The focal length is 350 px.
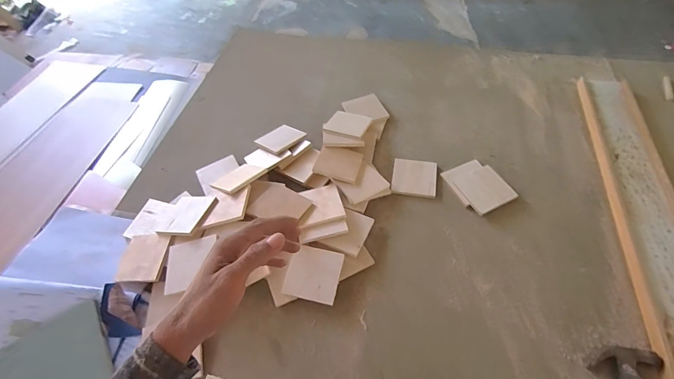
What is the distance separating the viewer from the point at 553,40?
2198 millimetres

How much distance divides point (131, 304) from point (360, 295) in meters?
0.43

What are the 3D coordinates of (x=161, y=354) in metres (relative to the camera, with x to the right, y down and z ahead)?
(-0.161, 0.151, 0.323)

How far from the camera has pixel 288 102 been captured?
1.02 meters

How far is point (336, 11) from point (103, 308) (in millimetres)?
2505

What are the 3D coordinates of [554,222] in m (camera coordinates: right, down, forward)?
(0.454, 0.070, 0.733)

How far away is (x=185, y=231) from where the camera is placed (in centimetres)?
69.1

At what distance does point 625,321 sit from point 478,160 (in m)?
0.41

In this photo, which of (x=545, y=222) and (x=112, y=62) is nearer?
(x=545, y=222)

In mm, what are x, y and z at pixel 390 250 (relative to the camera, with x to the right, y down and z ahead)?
(111, 125, 726)

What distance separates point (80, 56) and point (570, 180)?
2669mm

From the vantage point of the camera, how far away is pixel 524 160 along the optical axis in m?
0.84

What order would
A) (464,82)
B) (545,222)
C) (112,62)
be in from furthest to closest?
(112,62), (464,82), (545,222)

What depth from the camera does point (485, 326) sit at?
62.3cm

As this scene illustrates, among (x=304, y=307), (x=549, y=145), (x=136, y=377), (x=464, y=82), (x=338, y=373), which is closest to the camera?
(x=136, y=377)

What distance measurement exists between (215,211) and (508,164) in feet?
2.23

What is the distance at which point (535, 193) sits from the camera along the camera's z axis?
787 mm

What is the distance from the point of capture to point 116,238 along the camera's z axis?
760 mm

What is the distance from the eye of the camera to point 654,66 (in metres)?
0.99

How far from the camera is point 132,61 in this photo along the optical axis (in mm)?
2226

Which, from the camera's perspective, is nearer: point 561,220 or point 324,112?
point 561,220

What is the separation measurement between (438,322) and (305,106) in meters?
0.67

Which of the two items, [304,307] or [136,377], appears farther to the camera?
[304,307]
